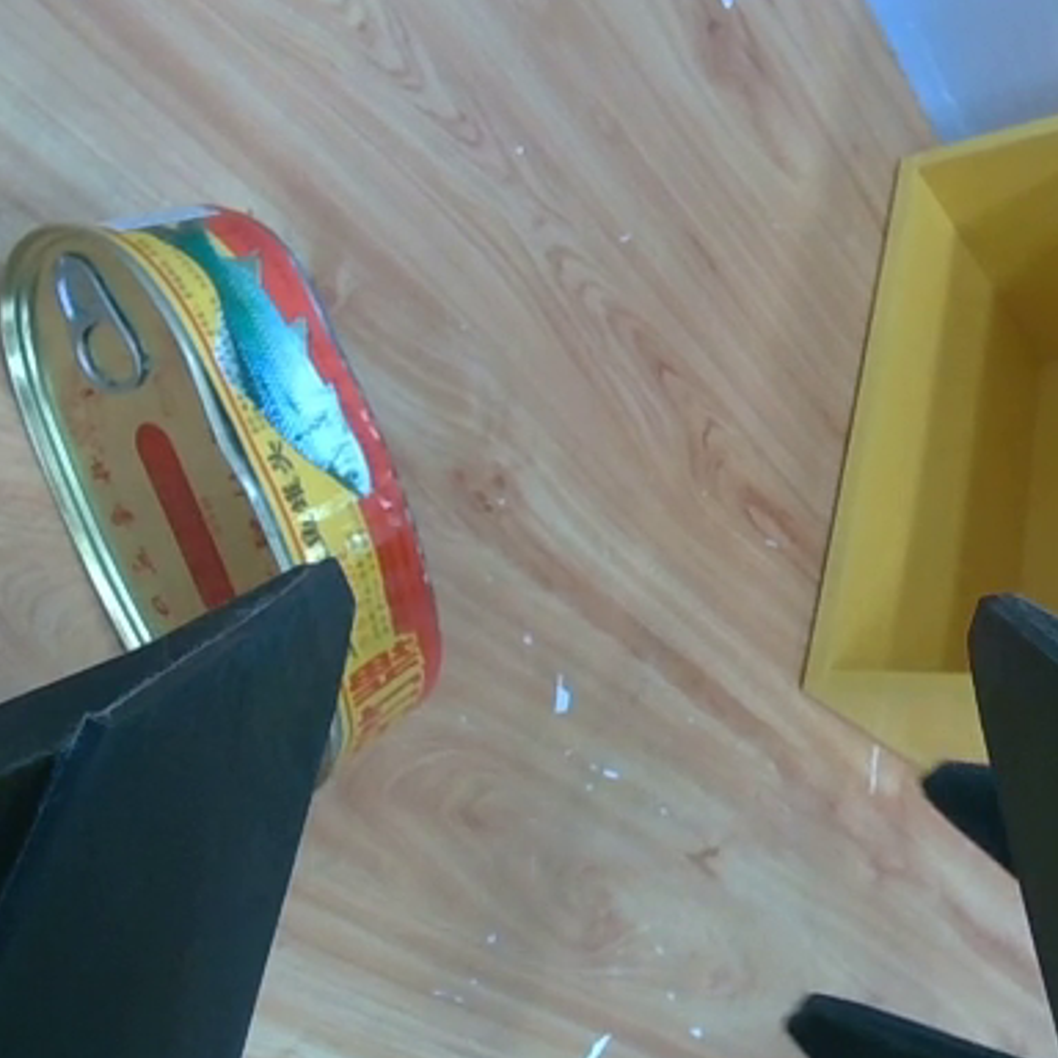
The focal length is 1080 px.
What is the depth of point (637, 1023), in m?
0.422
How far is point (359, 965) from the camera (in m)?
0.326
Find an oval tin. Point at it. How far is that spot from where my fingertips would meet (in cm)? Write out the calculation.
Where the fingertips would meet: pixel (656, 609), depth ≈ 14.9 cm
Oval tin: pixel (213, 453), depth ≈ 23.5 cm
Forward = object depth − fingertip depth = 23.5 − 14.9 = 8.6 cm
Right of the fingertips ≈ -9.8 cm
Down from the fingertips ≈ -2.3 cm
Total distance = √(forward² + right² + down²) = √(8.6² + (-9.8)² + (-2.3)²) = 13.2 cm
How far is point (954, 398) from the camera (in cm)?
68.1
